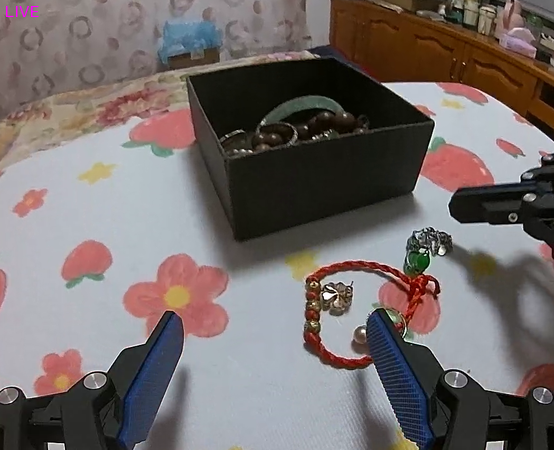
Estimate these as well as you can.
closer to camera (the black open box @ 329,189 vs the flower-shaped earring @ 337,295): the flower-shaped earring
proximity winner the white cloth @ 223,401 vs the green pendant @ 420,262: the white cloth
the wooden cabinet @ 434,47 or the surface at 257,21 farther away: the surface at 257,21
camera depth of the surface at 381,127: 221 mm
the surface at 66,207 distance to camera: 205 mm
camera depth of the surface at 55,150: 265 mm
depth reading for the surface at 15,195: 219 mm
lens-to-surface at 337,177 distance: 173 mm
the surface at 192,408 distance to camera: 118 mm
